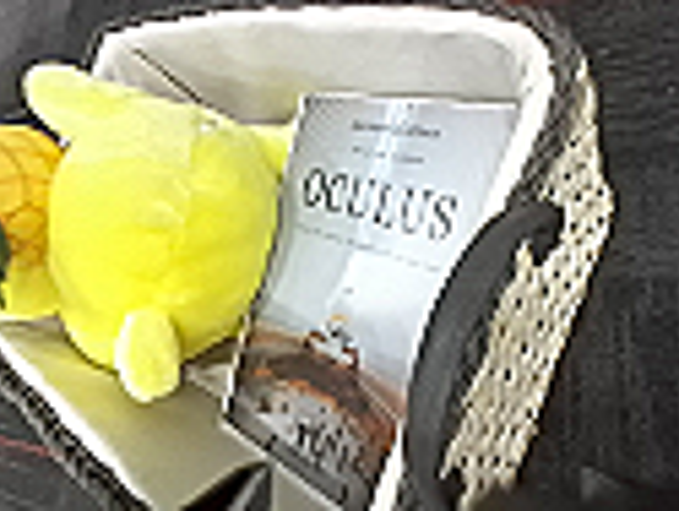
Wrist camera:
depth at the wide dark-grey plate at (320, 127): not in frame
pixel of the yellow plush toy: (154, 225)
depth reading for the cream woven basket at (551, 323): 27.7 cm
book titled OCULUS (x, y): (355, 274)
